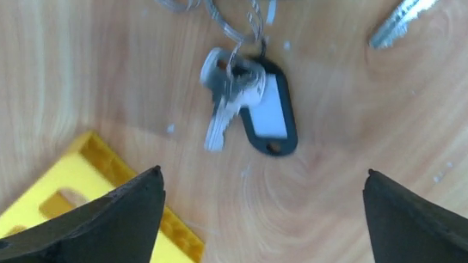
Given the gripper's current pointing direction, how far ahead of the fingertips is the yellow triangular block in metres? Format: JSON -> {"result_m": 0.009}
is it lined up with the yellow triangular block within 0.04 m or not
Format: JSON -> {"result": false}
